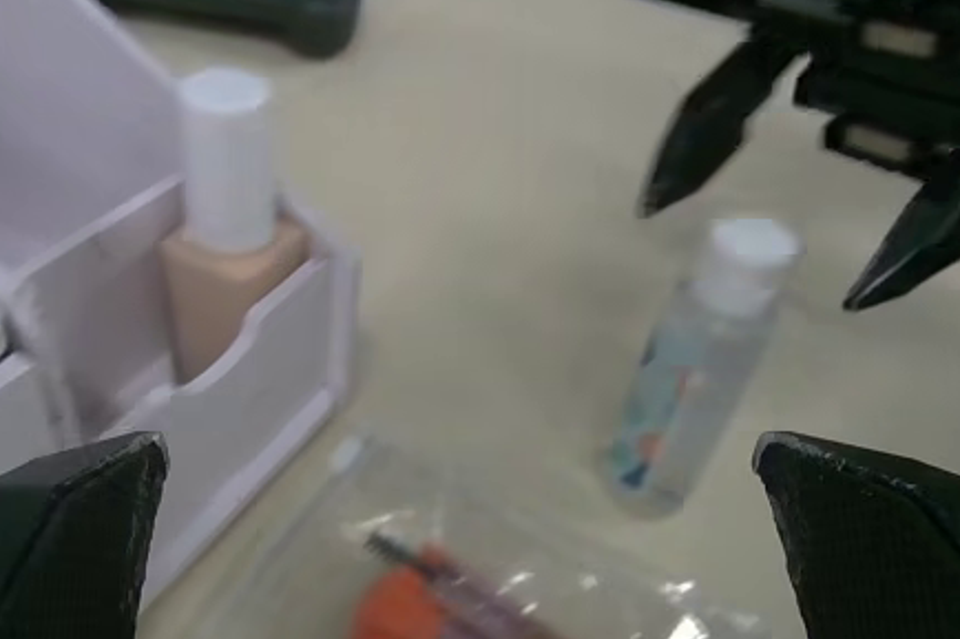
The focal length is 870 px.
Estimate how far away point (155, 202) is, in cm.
24.4
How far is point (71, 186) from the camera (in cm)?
30.3
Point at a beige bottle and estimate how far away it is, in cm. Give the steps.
Pixel: (233, 250)
Opposite edges: (211, 69), (243, 314)
Size in the image = √((243 - 211)² + (314 - 69)²) = 247 px
Actual size ≈ 6.6 cm
Distance = focal length · actual size / size in the image = 870 · 6.6 / 247 = 23.2 cm
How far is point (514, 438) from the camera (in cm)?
30.5
